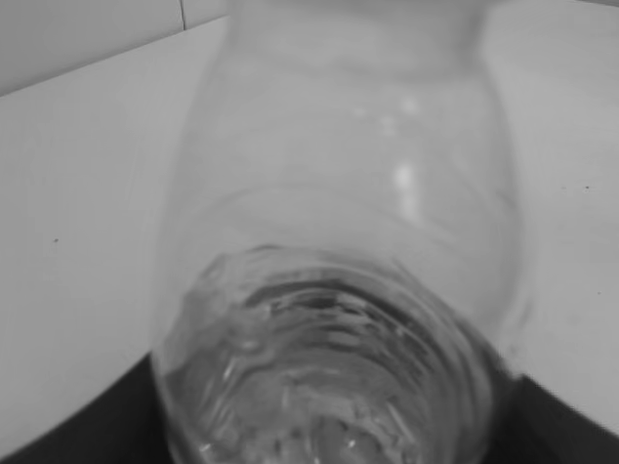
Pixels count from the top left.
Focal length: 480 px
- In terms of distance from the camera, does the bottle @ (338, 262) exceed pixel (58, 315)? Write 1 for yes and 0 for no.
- 1
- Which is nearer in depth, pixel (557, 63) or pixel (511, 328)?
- Pixel (511, 328).
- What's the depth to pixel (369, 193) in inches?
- 11.4 inches.
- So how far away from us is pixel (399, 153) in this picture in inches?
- 12.8 inches.
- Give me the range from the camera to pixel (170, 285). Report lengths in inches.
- 9.1 inches.
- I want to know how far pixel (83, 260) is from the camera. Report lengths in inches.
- 9.3 inches.
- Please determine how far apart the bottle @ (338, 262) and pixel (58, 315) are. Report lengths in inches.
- 5.1 inches.
